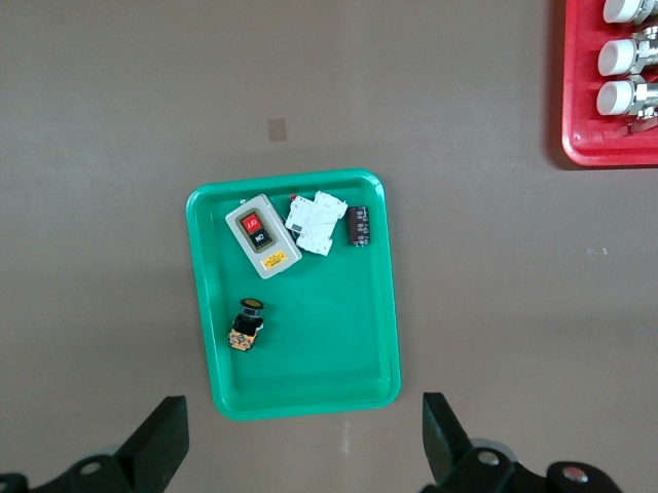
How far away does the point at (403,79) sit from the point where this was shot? about 525 mm
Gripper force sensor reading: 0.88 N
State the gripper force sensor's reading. 0.88 N
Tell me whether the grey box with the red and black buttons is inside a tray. Yes, it is.
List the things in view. Green tray, grey switch box, white plastic module, black cylindrical component, black knob-like part, red tray, white-capped metal fittings, black gripper fingers
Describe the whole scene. A green tray holding a few electrical parts, including a grey switch box with red and black buttons, sits on a plain greyish-brown surface. Part of a red tray with white-capped metal fittings shows in the top right corner. Two black gripper fingers reach in from the bottom edge.
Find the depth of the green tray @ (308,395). about 571 mm
